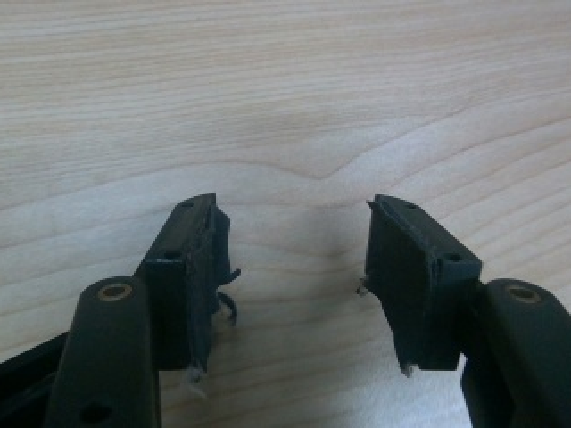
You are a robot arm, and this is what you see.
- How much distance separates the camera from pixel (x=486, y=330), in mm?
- 66 millimeters
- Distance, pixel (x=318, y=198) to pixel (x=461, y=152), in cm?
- 5.2 centimeters
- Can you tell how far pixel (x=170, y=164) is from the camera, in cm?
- 11.5 centimeters
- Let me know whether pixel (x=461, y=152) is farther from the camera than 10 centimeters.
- Yes
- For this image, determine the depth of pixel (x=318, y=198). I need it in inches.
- 4.6 inches
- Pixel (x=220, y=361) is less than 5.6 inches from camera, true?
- Yes
